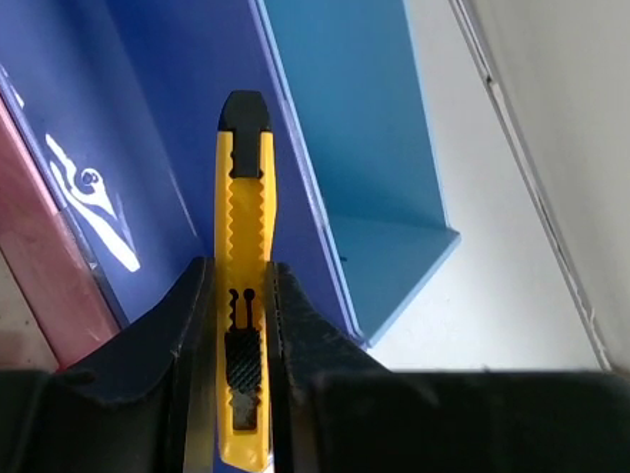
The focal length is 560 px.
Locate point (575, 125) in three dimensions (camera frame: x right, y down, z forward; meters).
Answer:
(0.219, -0.095, 0.488)

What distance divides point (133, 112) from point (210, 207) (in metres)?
0.05

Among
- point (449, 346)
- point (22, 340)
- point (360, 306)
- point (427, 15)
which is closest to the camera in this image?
point (22, 340)

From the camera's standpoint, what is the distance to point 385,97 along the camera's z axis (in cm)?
22.8

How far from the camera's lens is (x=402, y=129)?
0.23m

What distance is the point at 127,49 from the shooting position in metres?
0.19

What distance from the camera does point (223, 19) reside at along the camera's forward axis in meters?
0.16

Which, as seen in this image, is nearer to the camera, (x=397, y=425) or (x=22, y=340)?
(x=397, y=425)

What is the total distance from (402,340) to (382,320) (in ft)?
0.55

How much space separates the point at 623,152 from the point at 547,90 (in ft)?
0.28

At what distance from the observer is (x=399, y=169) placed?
0.800 feet

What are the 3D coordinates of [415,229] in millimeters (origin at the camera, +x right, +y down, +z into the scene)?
(44, -3, 255)

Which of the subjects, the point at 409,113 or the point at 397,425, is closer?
the point at 397,425

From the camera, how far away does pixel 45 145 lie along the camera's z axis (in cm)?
17.7

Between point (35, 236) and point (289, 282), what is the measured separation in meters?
0.06

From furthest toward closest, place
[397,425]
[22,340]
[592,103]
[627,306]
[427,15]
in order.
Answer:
[627,306], [592,103], [427,15], [22,340], [397,425]

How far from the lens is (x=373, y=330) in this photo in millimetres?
207

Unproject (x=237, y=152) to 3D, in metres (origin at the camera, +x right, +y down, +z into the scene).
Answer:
(-0.020, -0.021, 0.139)

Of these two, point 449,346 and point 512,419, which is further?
point 449,346

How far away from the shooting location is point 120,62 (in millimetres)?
192

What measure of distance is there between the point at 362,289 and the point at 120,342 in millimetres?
149

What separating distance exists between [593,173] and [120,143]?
1.530 feet

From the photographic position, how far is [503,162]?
464 millimetres
